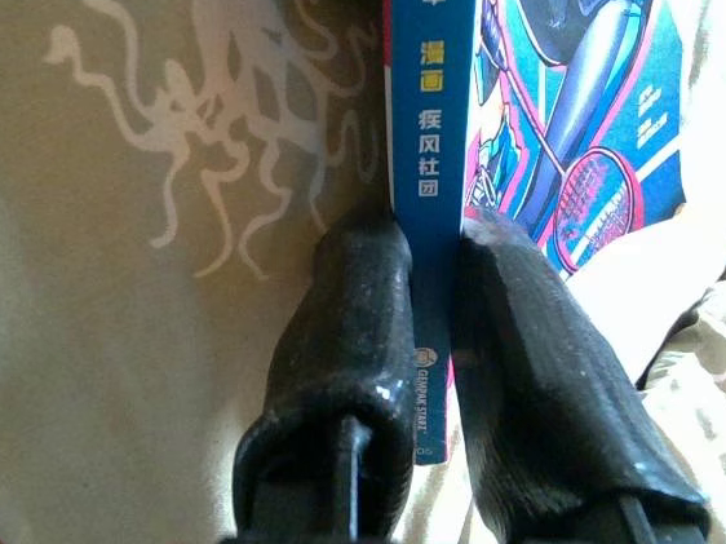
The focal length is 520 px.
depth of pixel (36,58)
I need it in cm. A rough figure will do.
I'd estimate 6 centimetres.

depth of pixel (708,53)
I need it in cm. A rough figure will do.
I'd estimate 18 centimetres.

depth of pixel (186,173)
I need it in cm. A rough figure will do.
I'd estimate 8 centimetres.

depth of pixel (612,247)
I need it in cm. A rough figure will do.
I'd estimate 18 centimetres.

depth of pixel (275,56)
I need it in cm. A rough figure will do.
I'd estimate 7 centimetres.

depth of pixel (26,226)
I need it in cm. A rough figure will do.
I'd estimate 7 centimetres.

